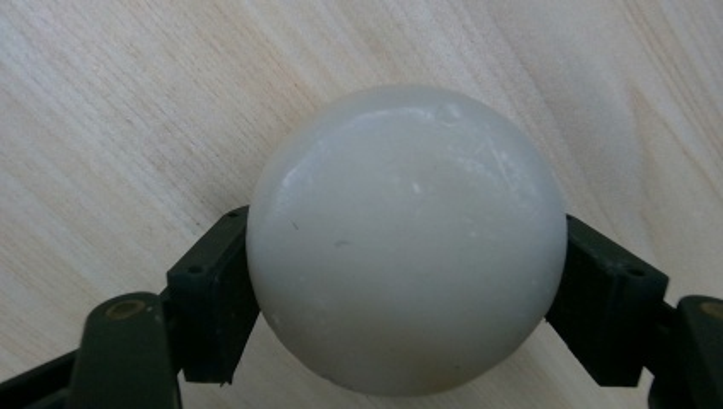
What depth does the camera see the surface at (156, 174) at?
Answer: About 9.7 centimetres.
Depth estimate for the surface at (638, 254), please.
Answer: About 11.4 centimetres.
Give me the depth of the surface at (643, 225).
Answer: About 11.2 centimetres.
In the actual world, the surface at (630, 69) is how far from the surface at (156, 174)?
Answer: About 13.2 centimetres.
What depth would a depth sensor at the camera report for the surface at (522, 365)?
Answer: About 11.8 centimetres.
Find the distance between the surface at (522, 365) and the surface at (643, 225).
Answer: About 5.7 centimetres.
